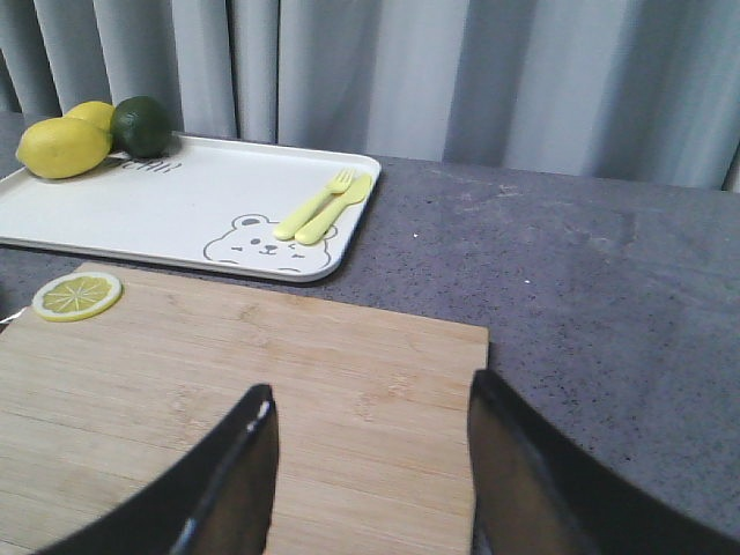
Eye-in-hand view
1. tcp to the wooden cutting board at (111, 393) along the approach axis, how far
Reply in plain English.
It's 19.8 cm.
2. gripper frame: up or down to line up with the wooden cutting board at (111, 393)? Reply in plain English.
It's down.
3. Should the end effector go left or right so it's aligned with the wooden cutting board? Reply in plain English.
From what I can see, left.
